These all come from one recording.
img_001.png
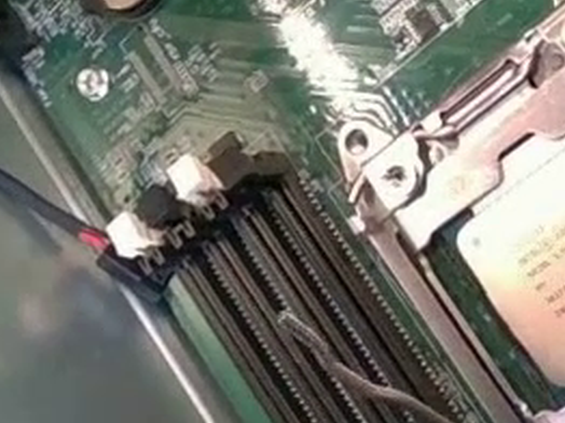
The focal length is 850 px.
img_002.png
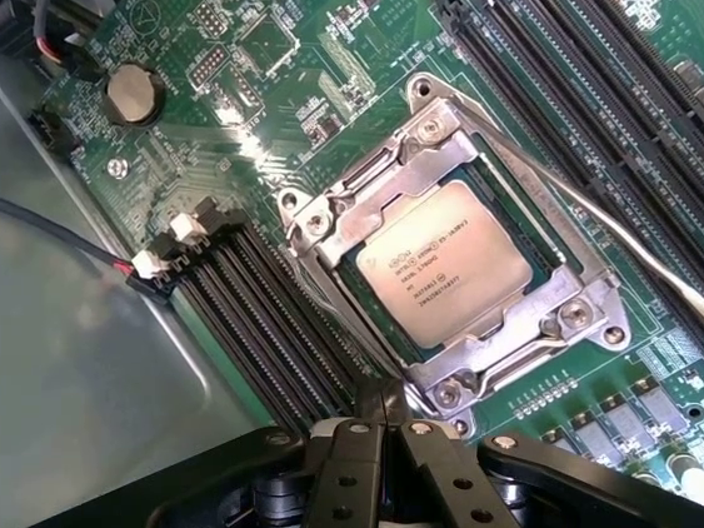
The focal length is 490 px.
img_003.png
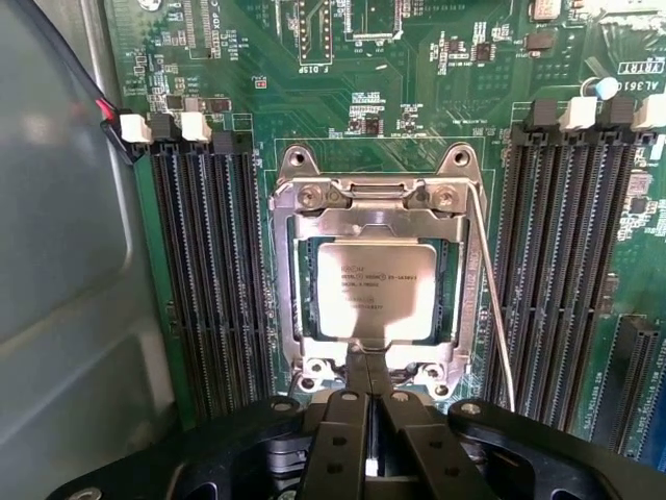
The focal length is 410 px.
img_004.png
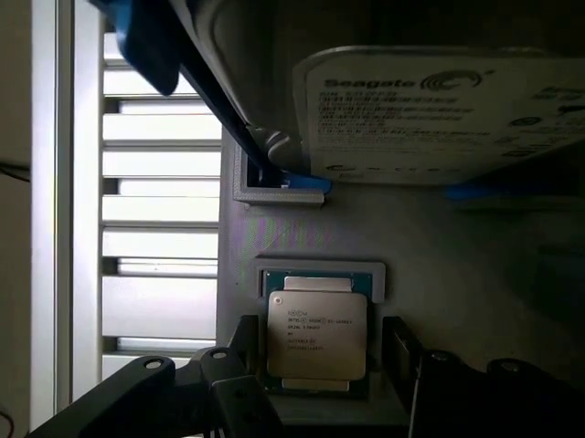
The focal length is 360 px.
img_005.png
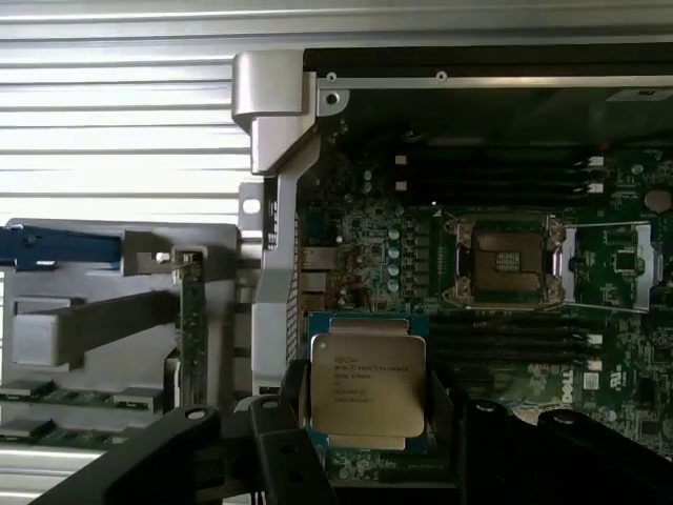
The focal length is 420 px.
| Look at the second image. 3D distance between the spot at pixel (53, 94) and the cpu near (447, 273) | 0.164 m |
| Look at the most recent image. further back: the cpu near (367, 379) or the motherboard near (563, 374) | the motherboard |
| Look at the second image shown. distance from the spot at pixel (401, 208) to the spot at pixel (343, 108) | 0.038 m |
